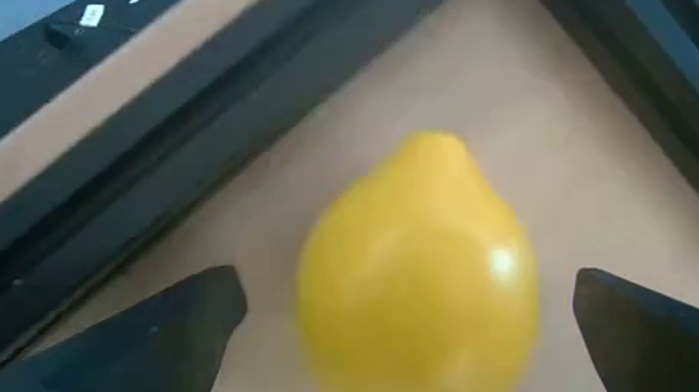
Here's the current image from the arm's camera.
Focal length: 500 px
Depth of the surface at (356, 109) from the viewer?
The camera is 119 mm from the surface at (356, 109).
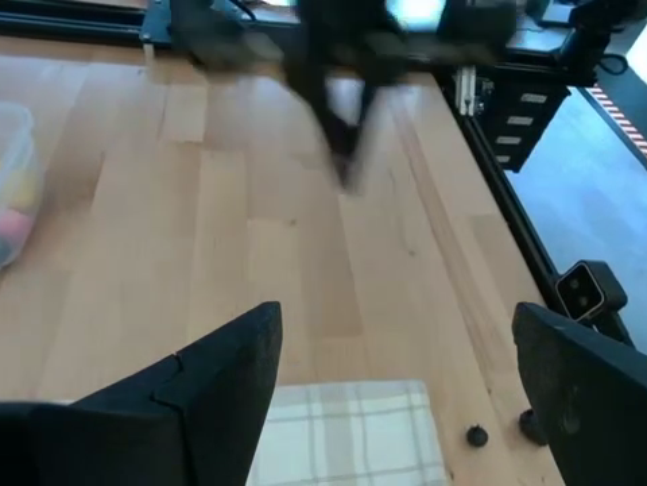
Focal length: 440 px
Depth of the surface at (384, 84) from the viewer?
The camera is 242 mm from the surface at (384, 84).
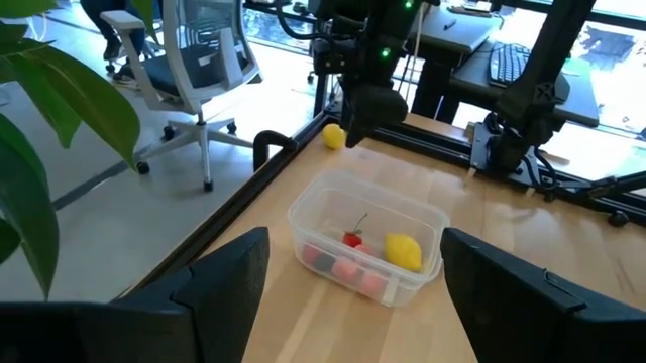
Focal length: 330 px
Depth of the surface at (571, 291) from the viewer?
The camera is 63 mm from the surface at (571, 291).
